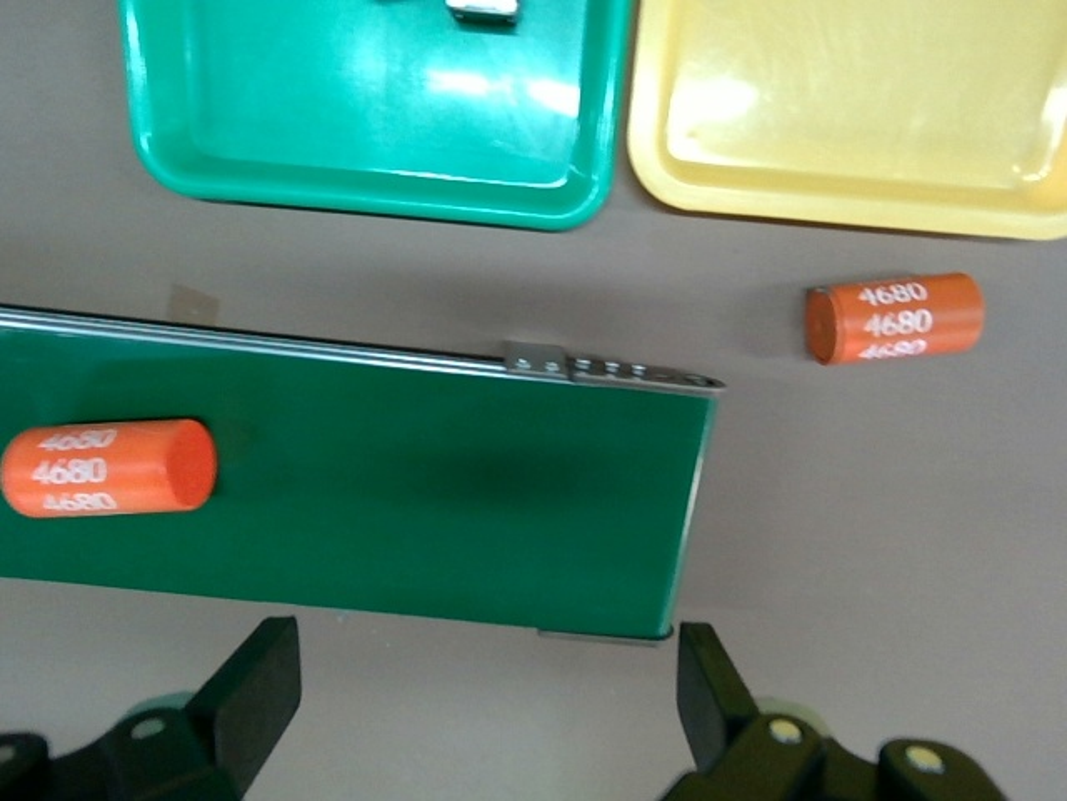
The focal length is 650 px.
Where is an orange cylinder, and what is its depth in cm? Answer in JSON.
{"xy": [154, 466], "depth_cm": 31.2}
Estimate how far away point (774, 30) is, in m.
0.339
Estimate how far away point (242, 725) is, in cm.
12.1
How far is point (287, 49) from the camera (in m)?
0.343
